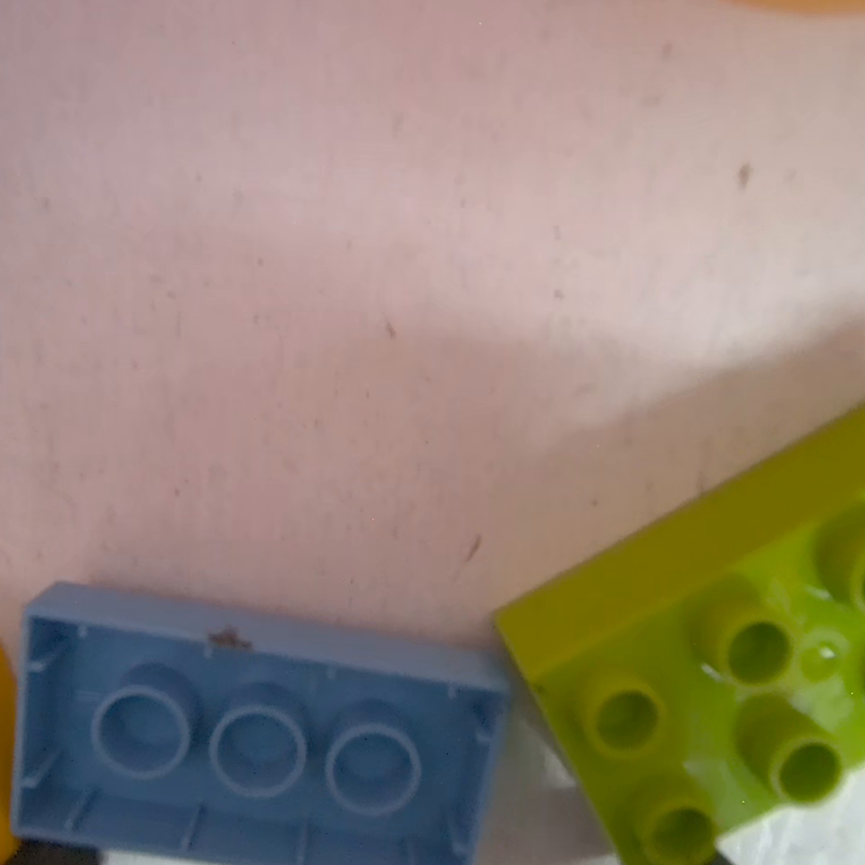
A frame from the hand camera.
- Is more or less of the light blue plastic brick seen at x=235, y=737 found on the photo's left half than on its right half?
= more
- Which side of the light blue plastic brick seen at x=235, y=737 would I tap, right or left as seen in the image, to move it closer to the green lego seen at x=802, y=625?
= left
